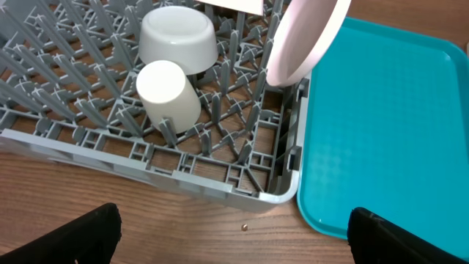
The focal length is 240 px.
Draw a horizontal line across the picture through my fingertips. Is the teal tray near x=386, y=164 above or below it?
above
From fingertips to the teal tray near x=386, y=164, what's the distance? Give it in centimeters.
38.1 cm
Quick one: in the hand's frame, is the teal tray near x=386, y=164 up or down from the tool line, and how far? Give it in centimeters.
down: 14.4 cm
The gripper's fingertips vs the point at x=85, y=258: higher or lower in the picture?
higher
